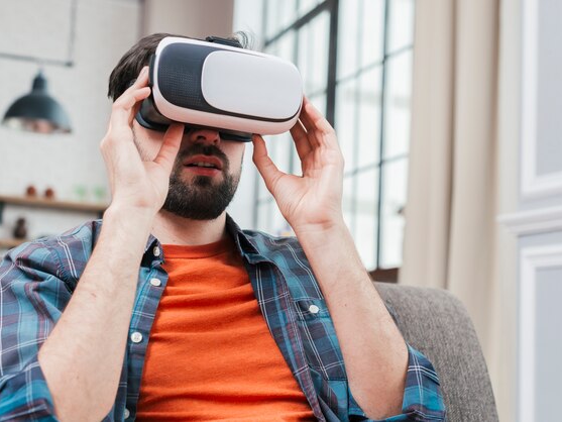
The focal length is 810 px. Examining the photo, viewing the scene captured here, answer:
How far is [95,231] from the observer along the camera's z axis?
1268mm

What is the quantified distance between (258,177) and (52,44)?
1.73 metres

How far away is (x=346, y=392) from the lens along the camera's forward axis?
1216 mm

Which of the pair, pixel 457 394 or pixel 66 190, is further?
pixel 66 190

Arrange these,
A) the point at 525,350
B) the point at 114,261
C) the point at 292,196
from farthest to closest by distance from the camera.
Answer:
the point at 525,350
the point at 292,196
the point at 114,261

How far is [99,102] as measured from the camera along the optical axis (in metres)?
5.54

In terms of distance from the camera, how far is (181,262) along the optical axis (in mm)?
1297

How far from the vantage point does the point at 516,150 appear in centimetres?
214

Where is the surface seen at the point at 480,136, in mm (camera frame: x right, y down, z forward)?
(569, -211, 2309)

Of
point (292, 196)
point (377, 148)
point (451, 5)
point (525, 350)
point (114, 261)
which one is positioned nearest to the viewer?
point (114, 261)

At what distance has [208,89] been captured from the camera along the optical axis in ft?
3.54

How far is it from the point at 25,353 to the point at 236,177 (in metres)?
0.46

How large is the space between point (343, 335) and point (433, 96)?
59.1 inches

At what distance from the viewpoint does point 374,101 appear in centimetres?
348

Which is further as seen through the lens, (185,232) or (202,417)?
(185,232)

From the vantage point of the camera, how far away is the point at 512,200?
2.13 m

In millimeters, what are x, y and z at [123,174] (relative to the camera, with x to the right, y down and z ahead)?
(-218, -51, 1122)

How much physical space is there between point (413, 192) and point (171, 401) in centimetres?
161

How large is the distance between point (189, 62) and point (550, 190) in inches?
36.7

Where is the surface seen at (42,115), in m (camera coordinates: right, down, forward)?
(-1.30, -0.52, 4.44)

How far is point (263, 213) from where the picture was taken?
194 inches

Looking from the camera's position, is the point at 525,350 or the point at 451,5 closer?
the point at 525,350

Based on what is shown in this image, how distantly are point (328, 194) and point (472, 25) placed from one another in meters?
1.31
